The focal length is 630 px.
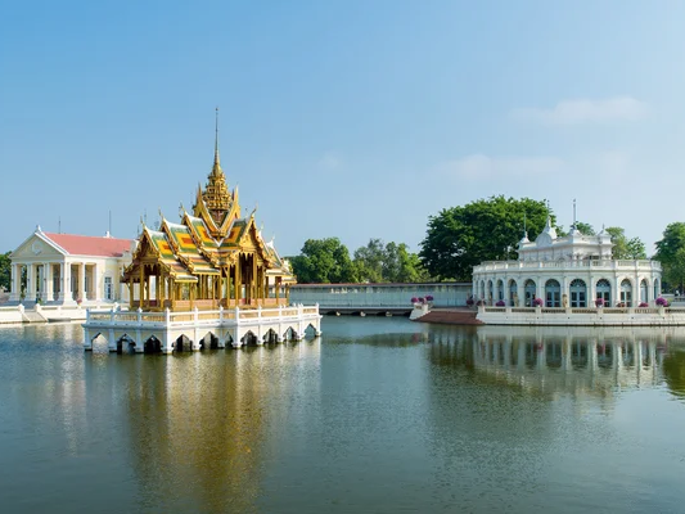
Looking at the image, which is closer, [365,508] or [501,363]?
[365,508]

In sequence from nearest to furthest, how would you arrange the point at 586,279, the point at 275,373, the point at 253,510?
the point at 253,510
the point at 275,373
the point at 586,279

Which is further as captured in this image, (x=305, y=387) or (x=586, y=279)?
(x=586, y=279)

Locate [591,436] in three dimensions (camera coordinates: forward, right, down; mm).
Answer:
(14206, 5636, 4054)

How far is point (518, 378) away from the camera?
2190cm

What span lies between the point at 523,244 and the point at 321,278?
1069 inches

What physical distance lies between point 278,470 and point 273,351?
17553mm

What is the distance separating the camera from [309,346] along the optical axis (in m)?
31.9

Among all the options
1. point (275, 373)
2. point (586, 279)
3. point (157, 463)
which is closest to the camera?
point (157, 463)

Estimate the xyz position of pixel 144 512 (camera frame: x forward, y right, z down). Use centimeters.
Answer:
(1005, -314, 406)

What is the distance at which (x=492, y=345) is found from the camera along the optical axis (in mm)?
32742

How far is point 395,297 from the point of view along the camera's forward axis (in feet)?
205

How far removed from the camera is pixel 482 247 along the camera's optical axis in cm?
6347

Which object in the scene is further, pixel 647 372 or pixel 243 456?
pixel 647 372

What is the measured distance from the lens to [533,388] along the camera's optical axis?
19.9 metres

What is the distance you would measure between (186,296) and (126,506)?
29.2m

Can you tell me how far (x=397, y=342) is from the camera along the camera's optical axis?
1360 inches

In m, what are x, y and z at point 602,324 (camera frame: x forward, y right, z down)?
(42.34, 17.49, 4.55)

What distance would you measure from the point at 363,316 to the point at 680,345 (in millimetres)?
32894

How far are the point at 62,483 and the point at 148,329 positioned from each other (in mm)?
16987

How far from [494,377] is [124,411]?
12443 mm

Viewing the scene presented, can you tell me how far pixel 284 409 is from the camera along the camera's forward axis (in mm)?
16890

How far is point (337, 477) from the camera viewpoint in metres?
11.6
